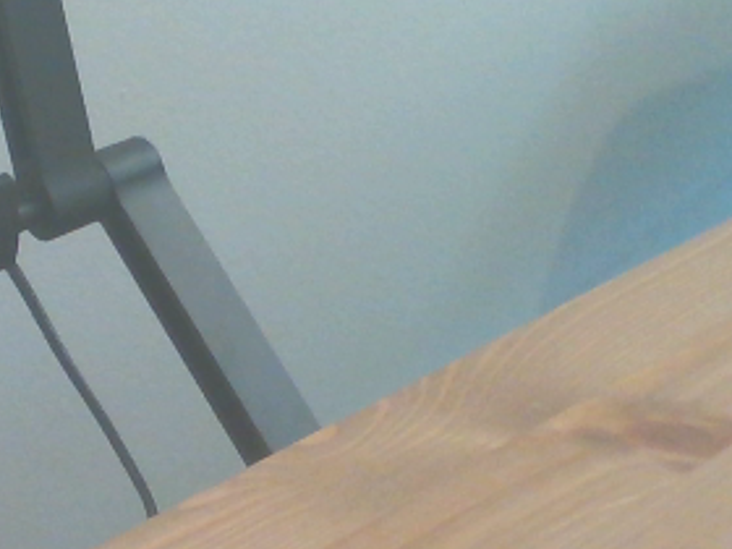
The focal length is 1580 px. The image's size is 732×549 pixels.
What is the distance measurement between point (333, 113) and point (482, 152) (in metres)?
0.138

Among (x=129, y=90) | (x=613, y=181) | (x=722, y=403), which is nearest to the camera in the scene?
(x=722, y=403)

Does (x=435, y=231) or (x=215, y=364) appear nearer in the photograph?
(x=215, y=364)

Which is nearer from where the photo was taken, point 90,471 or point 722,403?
point 722,403

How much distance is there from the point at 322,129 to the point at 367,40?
5.7cm

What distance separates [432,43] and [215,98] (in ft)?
0.519

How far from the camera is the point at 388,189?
984mm

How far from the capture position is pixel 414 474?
48.6 centimetres

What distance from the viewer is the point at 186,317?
553 mm

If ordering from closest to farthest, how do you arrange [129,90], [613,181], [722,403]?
[722,403] → [129,90] → [613,181]

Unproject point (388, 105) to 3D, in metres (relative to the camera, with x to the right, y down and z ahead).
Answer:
(0.013, -0.101, 0.953)

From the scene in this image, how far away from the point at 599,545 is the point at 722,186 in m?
0.793

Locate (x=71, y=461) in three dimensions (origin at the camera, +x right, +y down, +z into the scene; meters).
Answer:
(-0.168, 0.108, 0.899)

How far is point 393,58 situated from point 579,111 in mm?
183

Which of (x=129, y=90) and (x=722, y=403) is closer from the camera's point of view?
(x=722, y=403)

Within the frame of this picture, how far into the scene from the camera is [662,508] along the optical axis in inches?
18.87

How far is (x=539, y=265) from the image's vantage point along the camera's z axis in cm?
111.8

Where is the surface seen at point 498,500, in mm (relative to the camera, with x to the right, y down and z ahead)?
(38, 67, 477)

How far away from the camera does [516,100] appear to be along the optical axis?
1.026 meters

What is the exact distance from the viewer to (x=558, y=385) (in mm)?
535

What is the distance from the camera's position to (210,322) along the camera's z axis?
0.554 metres

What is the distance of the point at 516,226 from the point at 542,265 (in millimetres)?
50

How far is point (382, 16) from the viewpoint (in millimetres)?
918
